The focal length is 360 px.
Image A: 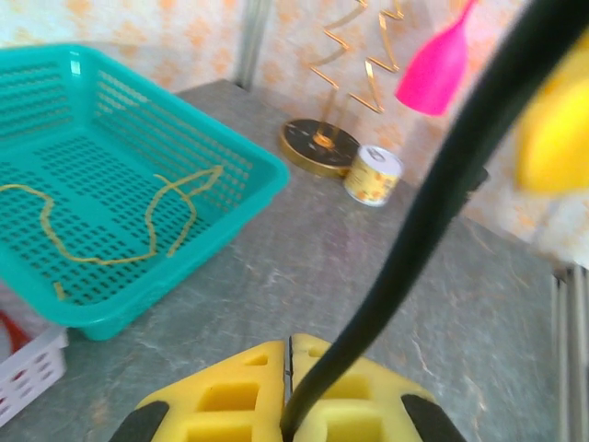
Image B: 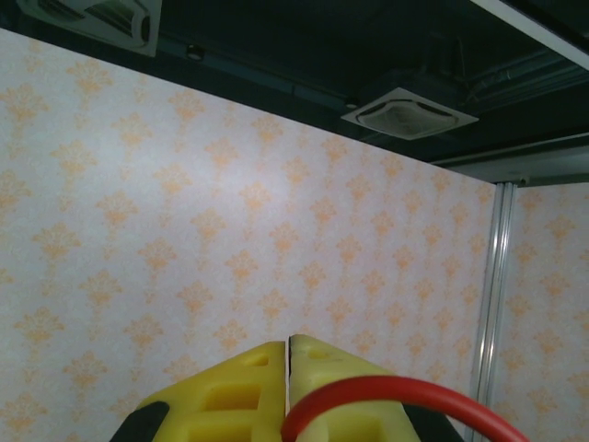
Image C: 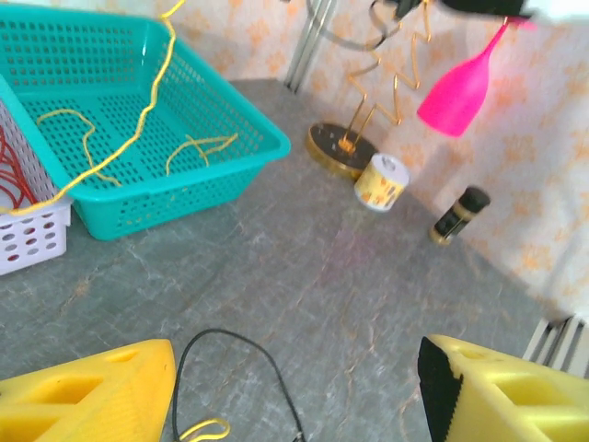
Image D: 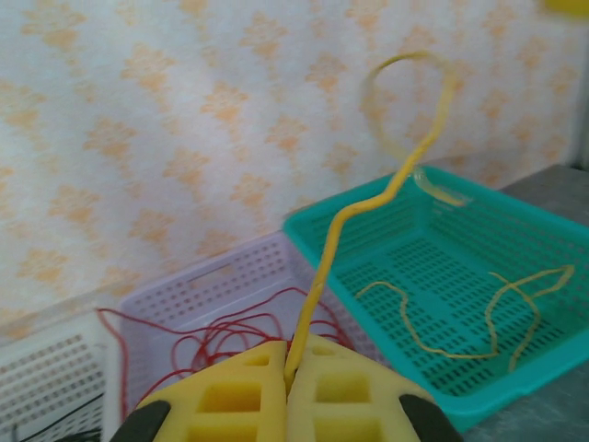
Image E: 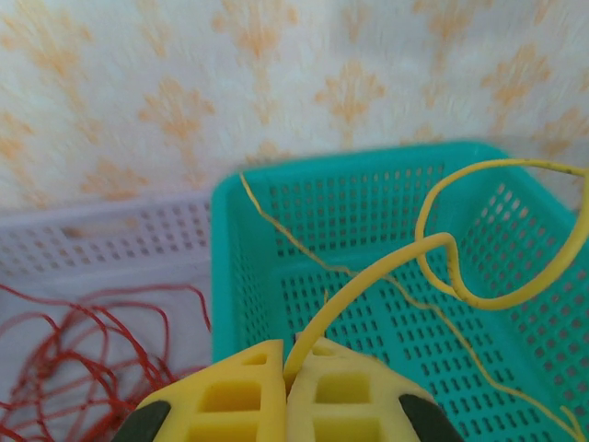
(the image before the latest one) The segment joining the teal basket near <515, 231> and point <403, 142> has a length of 21.2 cm.
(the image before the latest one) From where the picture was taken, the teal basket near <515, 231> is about 43.9 cm away.
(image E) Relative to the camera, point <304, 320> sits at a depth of 32.3 cm.
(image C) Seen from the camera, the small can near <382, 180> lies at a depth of 57.2 cm.
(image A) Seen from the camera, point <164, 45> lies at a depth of 59.1 cm.
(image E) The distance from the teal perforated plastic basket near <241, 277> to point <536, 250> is 22.7 cm.
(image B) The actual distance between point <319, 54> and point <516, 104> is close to 186.4 cm.
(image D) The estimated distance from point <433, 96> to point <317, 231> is 27.4 cm.
